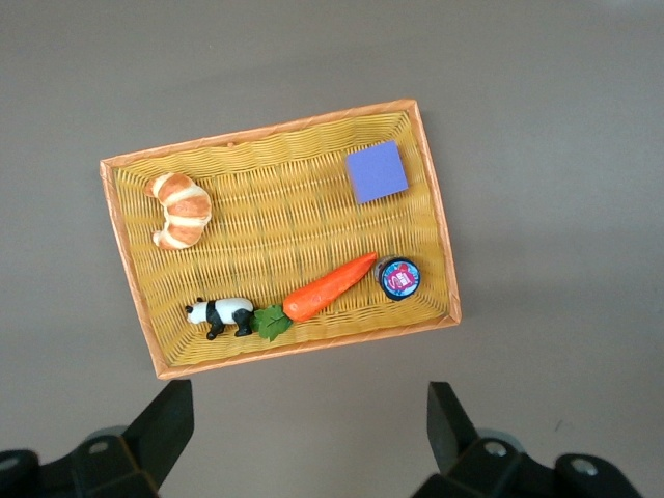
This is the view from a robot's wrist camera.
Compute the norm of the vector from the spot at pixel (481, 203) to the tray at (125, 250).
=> Approximately 47.0 centimeters
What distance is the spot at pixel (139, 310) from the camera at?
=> Approximately 49.8 centimeters
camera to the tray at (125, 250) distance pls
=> Approximately 49.5 centimeters
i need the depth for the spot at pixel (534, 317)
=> Approximately 56.6 centimeters
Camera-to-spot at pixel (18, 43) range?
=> Approximately 53.1 centimeters
